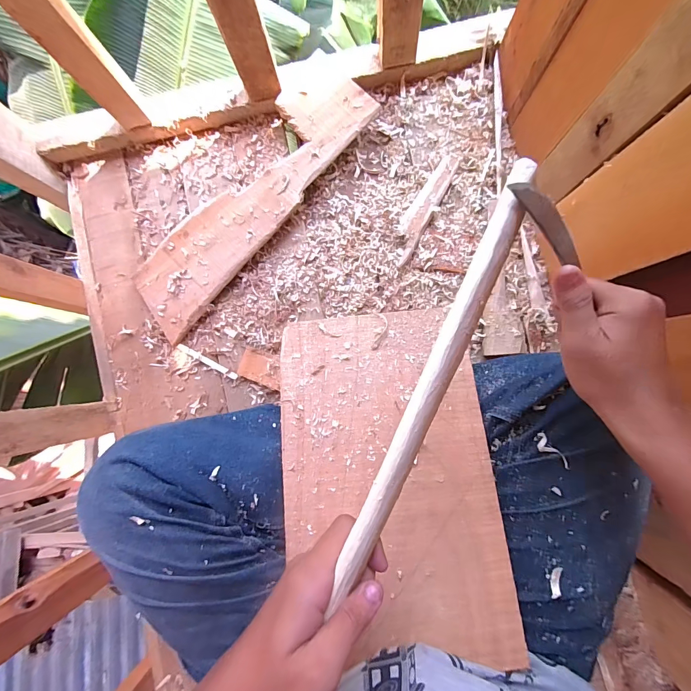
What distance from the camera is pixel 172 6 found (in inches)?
41.41

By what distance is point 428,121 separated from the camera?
556 millimetres

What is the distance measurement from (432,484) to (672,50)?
405mm

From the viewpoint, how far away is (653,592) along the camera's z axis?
0.463 meters

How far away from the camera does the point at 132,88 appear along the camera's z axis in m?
0.504

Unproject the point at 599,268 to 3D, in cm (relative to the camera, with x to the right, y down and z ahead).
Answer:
(28.6, -8.7, 40.6)

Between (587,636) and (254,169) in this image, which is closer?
(587,636)

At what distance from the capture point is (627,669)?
0.495 meters

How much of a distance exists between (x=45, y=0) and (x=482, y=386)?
60.8 cm

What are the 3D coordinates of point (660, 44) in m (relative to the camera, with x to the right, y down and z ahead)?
(0.252, -0.240, 0.288)

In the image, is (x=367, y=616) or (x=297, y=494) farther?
(x=297, y=494)

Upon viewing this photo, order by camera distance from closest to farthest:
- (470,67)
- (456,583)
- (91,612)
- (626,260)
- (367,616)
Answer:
1. (367,616)
2. (456,583)
3. (626,260)
4. (470,67)
5. (91,612)

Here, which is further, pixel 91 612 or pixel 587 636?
pixel 91 612

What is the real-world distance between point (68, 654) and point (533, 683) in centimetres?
188.6

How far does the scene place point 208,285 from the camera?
0.551 meters

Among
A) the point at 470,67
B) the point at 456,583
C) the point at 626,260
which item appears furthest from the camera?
the point at 470,67

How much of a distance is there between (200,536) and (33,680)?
1.946 meters

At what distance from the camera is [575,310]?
243mm

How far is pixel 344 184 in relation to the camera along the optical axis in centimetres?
56.5

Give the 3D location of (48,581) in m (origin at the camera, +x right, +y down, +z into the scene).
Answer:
(-0.359, 0.285, 0.435)

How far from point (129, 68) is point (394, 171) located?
1110 millimetres

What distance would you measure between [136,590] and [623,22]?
656 millimetres

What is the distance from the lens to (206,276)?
55.0 centimetres
